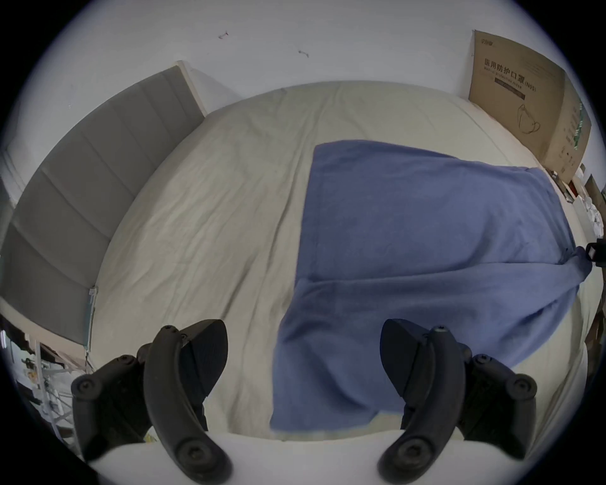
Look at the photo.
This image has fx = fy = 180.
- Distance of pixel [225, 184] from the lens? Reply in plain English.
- Somewhere near 28.9 cm.
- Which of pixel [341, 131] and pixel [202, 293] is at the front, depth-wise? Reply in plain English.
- That's pixel [202, 293].
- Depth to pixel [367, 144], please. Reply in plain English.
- Its depth is about 27.4 cm.
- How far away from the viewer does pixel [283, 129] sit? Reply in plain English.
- The depth is 35.7 cm.
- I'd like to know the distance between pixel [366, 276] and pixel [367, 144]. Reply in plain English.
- It's about 23.9 cm.
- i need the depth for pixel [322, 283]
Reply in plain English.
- About 17.3 cm from the camera.
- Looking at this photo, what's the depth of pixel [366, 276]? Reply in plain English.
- About 16.7 cm.
